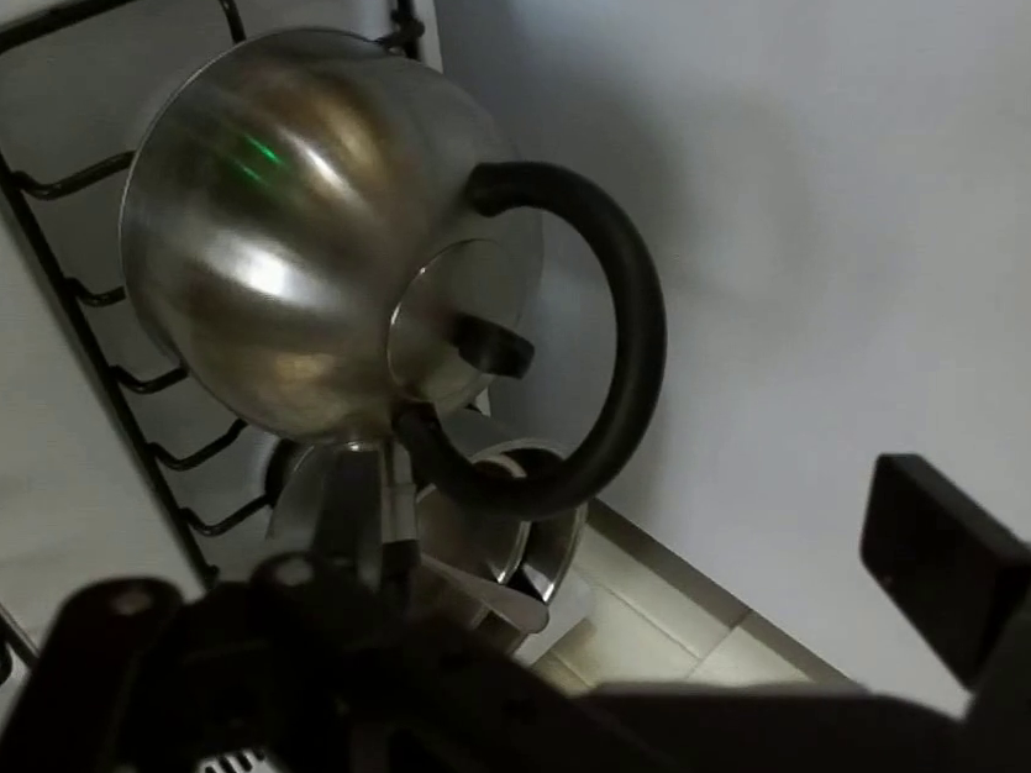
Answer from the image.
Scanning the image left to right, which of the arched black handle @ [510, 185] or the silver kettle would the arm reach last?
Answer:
the arched black handle
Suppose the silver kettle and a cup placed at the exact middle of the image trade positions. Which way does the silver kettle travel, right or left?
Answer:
right
